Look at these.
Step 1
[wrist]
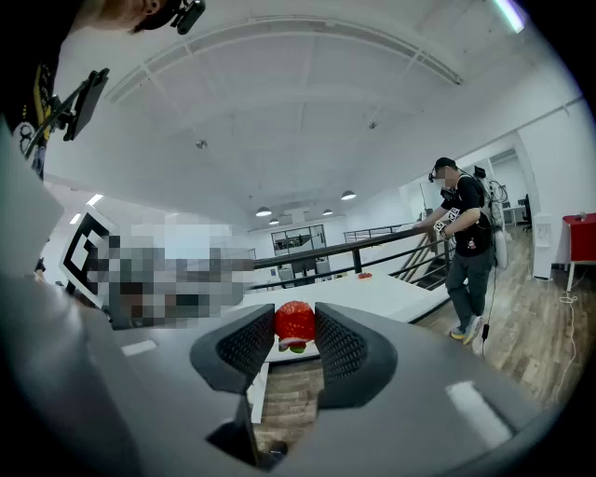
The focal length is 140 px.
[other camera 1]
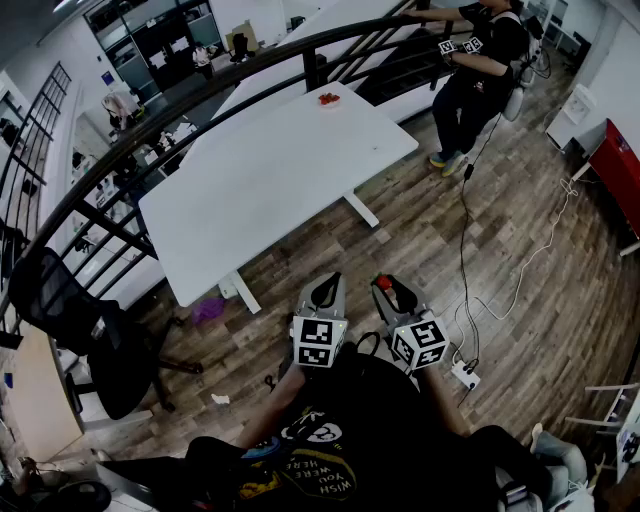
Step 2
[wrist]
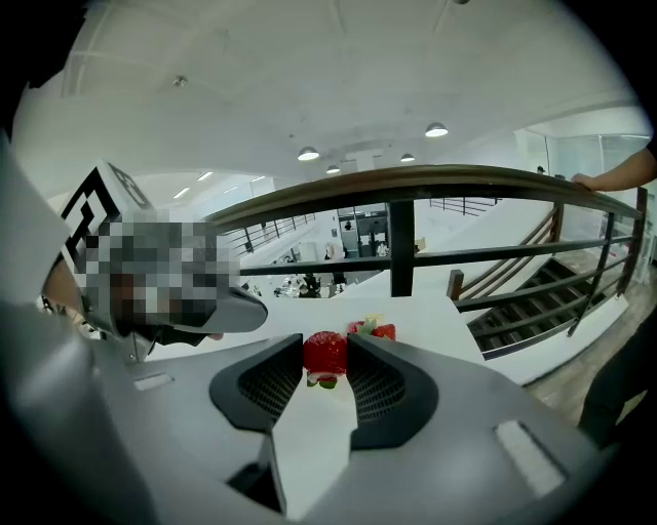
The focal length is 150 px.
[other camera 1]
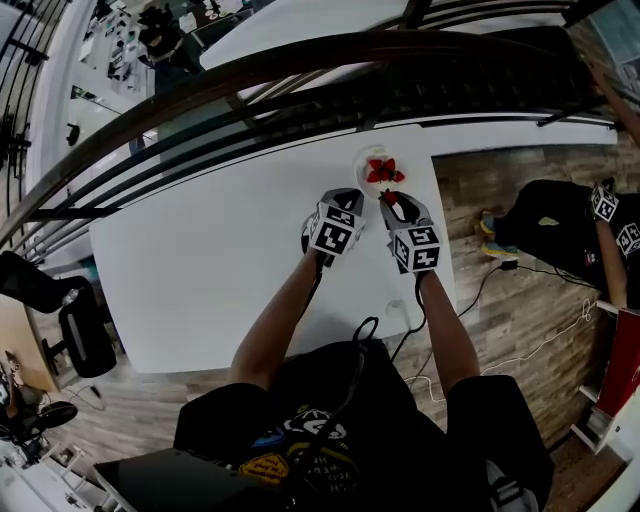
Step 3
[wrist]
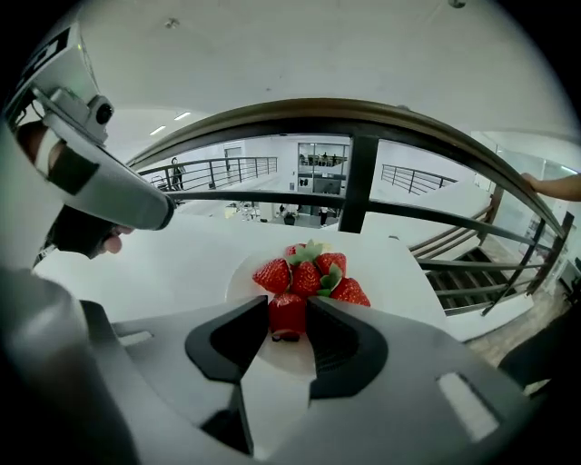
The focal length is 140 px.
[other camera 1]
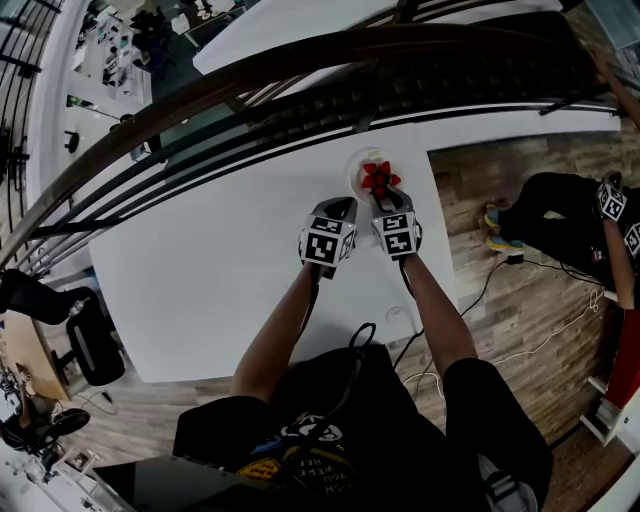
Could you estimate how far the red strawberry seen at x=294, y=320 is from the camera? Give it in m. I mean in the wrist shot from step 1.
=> 0.090
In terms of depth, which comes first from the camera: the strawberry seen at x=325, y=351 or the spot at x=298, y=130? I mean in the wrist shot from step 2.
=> strawberry seen at x=325, y=351
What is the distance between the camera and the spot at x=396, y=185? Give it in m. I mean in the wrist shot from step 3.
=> 3.805
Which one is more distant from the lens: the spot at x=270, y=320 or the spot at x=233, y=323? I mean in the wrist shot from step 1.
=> spot at x=270, y=320
